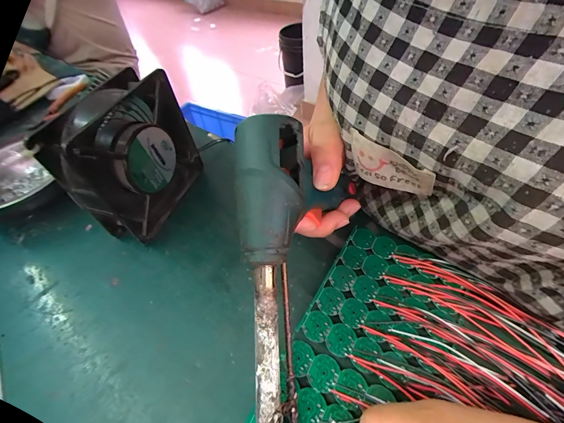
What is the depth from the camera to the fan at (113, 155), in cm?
26.6
